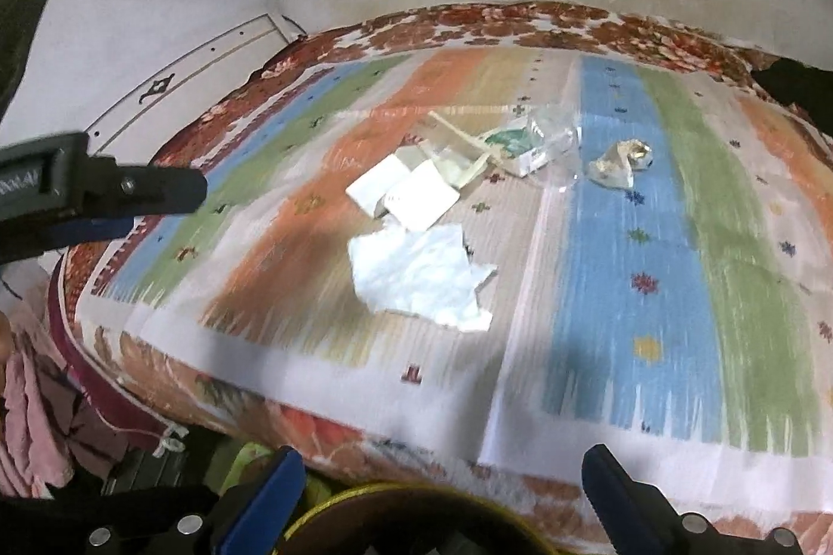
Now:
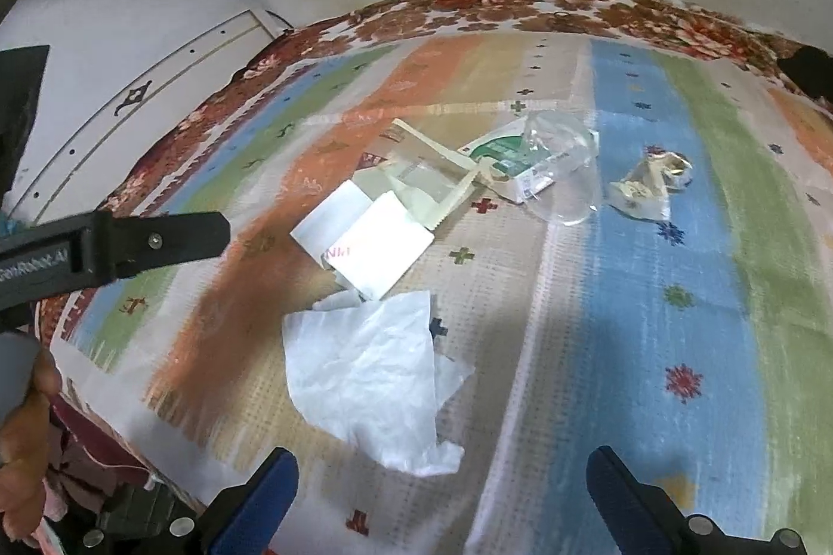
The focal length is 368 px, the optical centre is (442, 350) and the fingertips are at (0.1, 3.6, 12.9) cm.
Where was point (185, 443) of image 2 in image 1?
[247, 345]
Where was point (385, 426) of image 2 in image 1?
[436, 297]
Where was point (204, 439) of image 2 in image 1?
[269, 338]
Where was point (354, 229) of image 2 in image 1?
[402, 184]
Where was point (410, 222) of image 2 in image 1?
[443, 183]
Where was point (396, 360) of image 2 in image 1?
[441, 262]
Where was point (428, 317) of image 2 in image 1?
[462, 239]
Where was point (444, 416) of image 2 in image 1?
[478, 293]
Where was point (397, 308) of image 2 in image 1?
[439, 233]
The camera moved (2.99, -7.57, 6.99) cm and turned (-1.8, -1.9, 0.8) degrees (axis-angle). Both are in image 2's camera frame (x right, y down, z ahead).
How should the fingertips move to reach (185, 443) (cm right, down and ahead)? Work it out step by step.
Match in image 1: (247, 345)
Lens distortion: too large to triangulate
Depth ≈ 20.7 cm
Right of the camera ≈ -18.1 cm
Down from the camera ≈ 6.5 cm
From the fingertips = (right, down, depth) − fingertips = (-18.1, 6.5, 20.7) − (0.1, 3.6, 12.9) = (-18.2, 2.9, 7.8) cm
Between the fingers? no
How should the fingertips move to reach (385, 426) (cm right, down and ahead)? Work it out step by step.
Match in image 1: (436, 297)
Lens distortion: small
With the camera's turn undone = (436, 297) rotated by (1.8, 1.9, -0.8) degrees = (447, 285)
Parallax in y = 285 − 426 = -141 px
Pixels from centre = 285 − 350 = -65 px
Depth = (focal length × move down − pixels from centre × move ahead) ÷ parallax = (368 × (-7.57) − (-65) × 6.99) ÷ (-141) = (-2785.76 − (-454.35)) ÷ (-141) = -2331.41 ÷ (-141) = 16.5 cm
Right of the camera = (x − centre x) × depth ÷ focal length = (385 − 442) × 16.5 ÷ 368 = -2.6 cm
Down from the camera = (y − centre y) × depth ÷ focal length = (426 − 350) × 16.5 ÷ 368 = 3.4 cm
From the fingertips = (right, down, depth) − fingertips = (-2.6, 3.4, 16.5) − (0.1, 3.6, 12.9) = (-2.7, -0.2, 3.6) cm
Between the fingers? no
